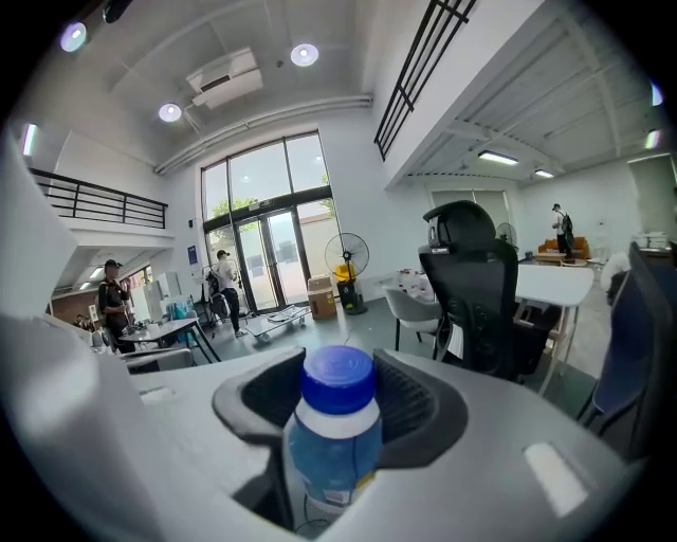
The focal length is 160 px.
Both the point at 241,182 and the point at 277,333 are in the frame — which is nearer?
the point at 277,333

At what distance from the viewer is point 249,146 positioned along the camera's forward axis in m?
3.341

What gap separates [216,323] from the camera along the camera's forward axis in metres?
3.440

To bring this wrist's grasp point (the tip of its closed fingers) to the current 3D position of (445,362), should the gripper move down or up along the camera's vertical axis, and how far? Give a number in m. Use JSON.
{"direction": "down", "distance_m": 0.440}

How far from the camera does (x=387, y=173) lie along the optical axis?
3.022m

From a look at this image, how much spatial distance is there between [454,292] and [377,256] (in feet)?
9.531

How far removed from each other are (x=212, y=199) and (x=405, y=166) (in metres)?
4.831

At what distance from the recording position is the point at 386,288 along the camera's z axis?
3.690 ft

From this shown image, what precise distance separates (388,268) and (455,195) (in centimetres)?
298.1

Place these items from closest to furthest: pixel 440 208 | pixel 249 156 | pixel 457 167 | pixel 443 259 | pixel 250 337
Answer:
pixel 440 208
pixel 443 259
pixel 250 337
pixel 457 167
pixel 249 156

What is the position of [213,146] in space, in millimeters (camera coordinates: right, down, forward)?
(-3394, -3343, 2953)

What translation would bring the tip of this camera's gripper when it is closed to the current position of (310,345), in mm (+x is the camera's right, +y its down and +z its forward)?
(-381, 943, 1896)

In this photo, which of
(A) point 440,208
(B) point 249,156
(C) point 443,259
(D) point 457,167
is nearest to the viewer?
(A) point 440,208

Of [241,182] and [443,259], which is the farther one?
[241,182]

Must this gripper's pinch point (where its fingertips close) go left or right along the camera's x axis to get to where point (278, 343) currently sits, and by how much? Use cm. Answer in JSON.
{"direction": "left", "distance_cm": 90.0}

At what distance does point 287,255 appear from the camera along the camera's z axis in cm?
374.8

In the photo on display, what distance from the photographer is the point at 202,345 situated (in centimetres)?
237.0

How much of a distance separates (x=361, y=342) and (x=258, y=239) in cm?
332.6

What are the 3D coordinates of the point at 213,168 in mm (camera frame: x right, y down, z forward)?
(-3670, -2969, 3444)

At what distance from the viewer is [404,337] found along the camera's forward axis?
174.7cm

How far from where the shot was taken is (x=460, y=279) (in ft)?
1.964

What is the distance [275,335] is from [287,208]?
9.385ft

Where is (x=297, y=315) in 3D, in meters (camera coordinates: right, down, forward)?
(-0.740, 0.796, 2.723)

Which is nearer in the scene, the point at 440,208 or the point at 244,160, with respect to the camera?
the point at 440,208

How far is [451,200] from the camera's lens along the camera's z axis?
3.678 m

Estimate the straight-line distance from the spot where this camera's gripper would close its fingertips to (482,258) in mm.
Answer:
594

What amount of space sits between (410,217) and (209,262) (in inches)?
208.65
